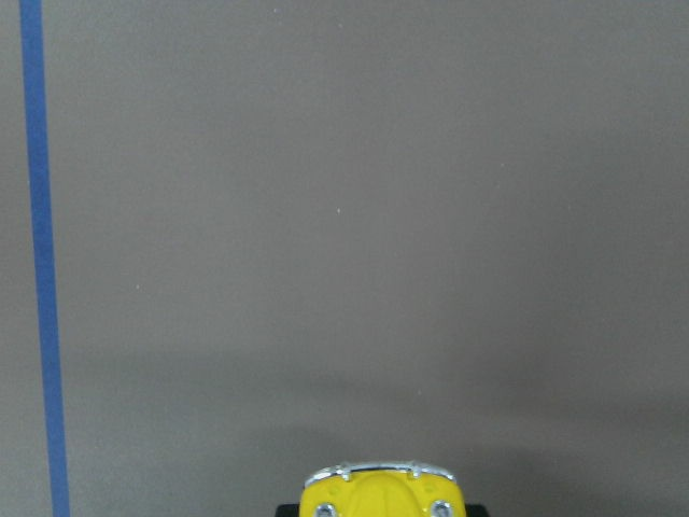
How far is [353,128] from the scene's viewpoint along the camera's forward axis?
0.217 m

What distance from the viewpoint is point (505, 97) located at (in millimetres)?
210

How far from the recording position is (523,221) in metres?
0.221

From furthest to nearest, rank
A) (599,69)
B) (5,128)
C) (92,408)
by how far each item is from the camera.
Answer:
(92,408), (5,128), (599,69)

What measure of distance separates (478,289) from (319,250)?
75 millimetres

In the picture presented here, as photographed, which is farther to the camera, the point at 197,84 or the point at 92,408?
the point at 92,408

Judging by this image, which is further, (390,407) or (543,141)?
(390,407)

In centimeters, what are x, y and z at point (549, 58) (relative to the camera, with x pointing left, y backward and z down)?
(-8.4, -20.5, -8.3)

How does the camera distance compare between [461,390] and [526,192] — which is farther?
[461,390]

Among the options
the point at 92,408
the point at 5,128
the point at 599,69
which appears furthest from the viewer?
the point at 92,408

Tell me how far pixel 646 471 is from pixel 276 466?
183mm

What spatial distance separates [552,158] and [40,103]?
22.8 centimetres

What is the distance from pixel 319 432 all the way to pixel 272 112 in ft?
0.509

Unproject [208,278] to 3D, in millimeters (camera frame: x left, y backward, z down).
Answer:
(65, -237, 8)

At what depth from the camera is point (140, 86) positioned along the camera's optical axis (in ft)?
0.718

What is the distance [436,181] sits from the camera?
0.721 feet

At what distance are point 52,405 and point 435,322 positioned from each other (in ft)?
0.657

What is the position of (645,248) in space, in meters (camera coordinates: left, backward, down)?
(-0.132, -0.220, -0.005)

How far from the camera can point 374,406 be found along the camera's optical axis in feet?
0.804

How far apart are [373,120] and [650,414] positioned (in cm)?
18.9

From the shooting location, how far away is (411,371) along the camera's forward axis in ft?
0.786

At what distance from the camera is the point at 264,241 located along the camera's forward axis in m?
0.231

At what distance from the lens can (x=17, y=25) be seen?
216mm
